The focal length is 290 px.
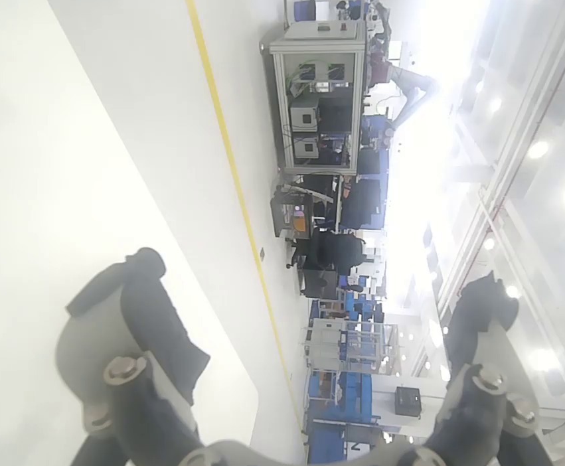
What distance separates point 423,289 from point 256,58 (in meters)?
5.692

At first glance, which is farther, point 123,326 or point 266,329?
point 266,329

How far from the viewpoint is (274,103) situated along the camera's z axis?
325.8cm

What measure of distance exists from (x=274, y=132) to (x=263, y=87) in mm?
493

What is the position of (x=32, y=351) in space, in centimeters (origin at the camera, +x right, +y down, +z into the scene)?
(-23.2, 11.6, 30.0)

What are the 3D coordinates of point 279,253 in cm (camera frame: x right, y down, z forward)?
(-1.2, 29.3, 369.3)

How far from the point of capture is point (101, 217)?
0.392 metres

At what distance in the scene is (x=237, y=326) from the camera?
8.089 ft

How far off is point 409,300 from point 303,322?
290.3 centimetres

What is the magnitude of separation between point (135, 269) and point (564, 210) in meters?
5.546

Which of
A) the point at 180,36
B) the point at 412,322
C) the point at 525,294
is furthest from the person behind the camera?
the point at 412,322

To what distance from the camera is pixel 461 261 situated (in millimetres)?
5763

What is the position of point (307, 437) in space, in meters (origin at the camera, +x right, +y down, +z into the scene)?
(0.498, 3.952, 5.198)

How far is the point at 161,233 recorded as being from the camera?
0.497 m

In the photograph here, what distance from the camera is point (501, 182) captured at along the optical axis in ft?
16.584

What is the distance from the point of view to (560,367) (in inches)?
140.63

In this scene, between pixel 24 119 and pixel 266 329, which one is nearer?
pixel 24 119

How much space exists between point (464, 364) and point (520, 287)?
590.9cm

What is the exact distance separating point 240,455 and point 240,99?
2.588 metres

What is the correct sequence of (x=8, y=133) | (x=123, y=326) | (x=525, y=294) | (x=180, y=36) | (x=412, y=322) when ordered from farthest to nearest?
(x=412, y=322) → (x=525, y=294) → (x=180, y=36) → (x=8, y=133) → (x=123, y=326)

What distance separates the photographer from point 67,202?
1.157ft

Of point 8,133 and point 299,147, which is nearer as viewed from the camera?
point 8,133

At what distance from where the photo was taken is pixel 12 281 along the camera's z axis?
0.295 metres
